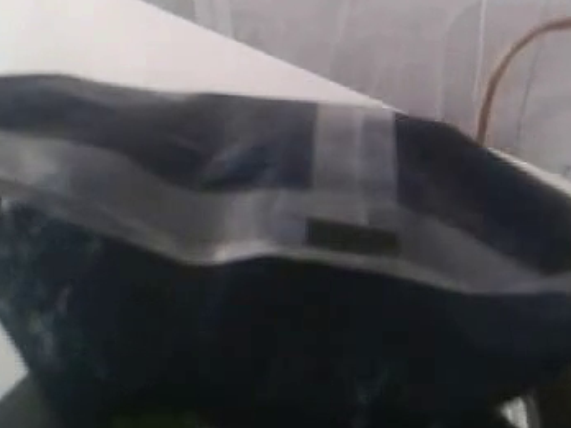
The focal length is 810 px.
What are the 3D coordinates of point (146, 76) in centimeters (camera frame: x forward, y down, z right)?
(80.4, -13.9, -14.0)

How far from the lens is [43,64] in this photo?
2.747ft

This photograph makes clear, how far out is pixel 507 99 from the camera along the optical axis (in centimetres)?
80.5

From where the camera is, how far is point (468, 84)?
824 millimetres

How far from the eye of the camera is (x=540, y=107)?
78.6 cm

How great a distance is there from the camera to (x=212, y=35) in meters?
0.84

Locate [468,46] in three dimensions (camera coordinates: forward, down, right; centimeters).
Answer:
(79.5, -16.5, 18.0)

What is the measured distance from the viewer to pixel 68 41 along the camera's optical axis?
86.1 cm

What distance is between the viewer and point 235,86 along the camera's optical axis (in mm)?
778

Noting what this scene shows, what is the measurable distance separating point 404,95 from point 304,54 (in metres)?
0.14

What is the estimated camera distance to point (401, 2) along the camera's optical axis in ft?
2.66

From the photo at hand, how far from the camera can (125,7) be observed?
0.90m

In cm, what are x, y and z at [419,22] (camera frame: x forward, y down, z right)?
(81.2, -19.4, 13.5)
